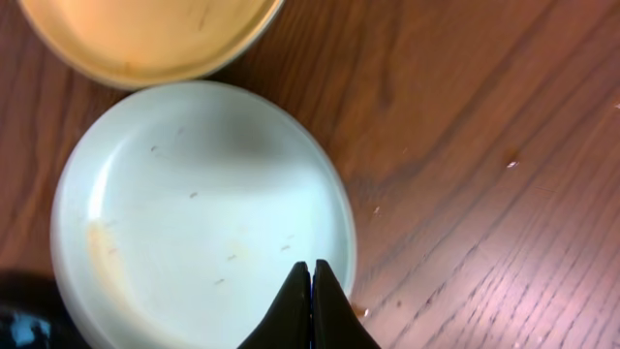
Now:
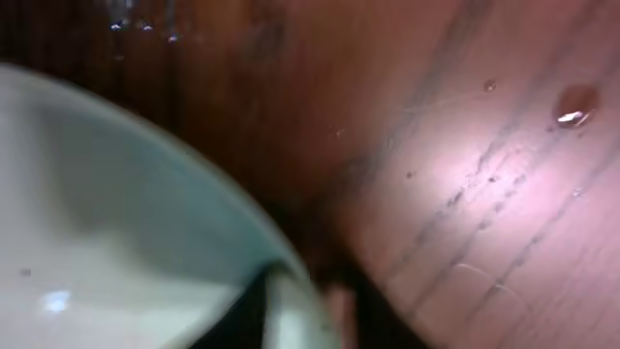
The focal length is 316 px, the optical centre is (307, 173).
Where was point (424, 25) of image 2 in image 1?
[451, 112]
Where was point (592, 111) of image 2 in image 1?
[519, 161]
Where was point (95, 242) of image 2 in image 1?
[269, 182]
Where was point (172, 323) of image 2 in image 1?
[289, 241]
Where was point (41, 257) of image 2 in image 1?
[236, 185]
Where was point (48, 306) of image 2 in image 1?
[224, 216]
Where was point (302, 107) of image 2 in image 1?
[393, 135]
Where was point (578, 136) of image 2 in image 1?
[516, 172]
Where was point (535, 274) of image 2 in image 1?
[496, 245]
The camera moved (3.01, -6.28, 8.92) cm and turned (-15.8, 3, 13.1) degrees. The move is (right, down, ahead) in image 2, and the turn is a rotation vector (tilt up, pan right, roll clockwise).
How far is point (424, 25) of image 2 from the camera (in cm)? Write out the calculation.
In image 1: (451, 112)
Lens distortion: small
With the camera's turn undone = (451, 112) rotated by (15.8, -3, -13.1) degrees = (417, -16)
Disparity in y = -16 - 25 = -41 px
Pixels from centre = -16 - 173 = -189 px
Depth = (focal length × move down - pixels from centre × move ahead) / disparity = (316 × (-6.28) - (-189) × 8.92) / (-41) = (-1984.48 - (-1685.88)) / (-41) = -298.6 / (-41) = 7.3 cm
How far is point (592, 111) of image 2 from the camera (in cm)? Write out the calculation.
In image 1: (519, 161)
Lens distortion: small
With the camera's turn undone = (519, 161) rotated by (15.8, -3, -13.1) degrees = (491, 24)
Disparity in x = 491 - 592 = -101 px
Pixels from centre = 491 - 307 = 184 px
Depth = (focal length × move right - pixels from centre × move ahead) / disparity = (316 × 3.01 - 184 × 8.92) / (-101) = (951.16 - 1641.28) / (-101) = -690.12 / (-101) = 6.8 cm
